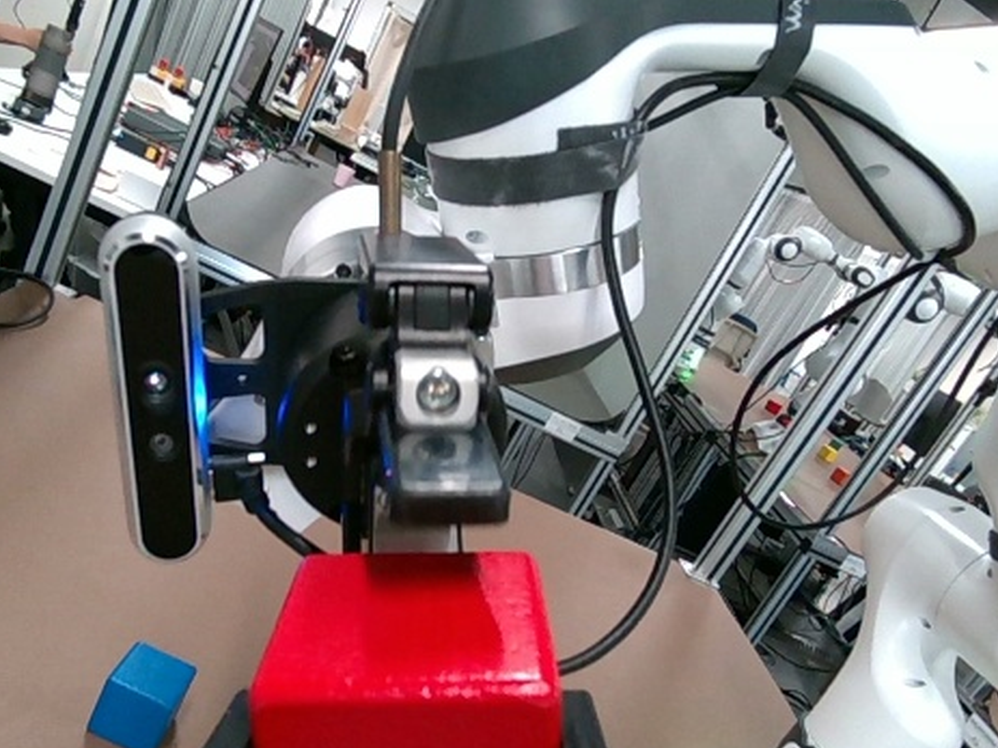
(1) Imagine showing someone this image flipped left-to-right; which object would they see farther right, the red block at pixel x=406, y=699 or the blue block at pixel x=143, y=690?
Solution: the blue block
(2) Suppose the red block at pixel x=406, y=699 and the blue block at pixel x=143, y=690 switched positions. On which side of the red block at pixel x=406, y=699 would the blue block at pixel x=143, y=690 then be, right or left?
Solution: right
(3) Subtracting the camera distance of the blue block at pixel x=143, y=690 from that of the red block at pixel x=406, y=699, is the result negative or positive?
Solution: negative
